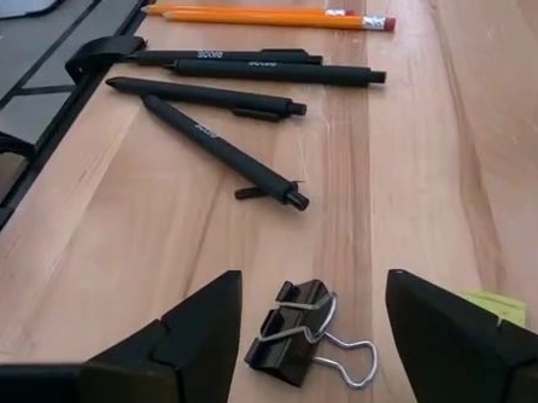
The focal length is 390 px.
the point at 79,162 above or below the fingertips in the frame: Above.
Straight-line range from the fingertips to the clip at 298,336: 2.5 centimetres.
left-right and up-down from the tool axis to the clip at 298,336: Left 0.3 centimetres; down 2.3 centimetres.
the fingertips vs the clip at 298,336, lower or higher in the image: Higher.
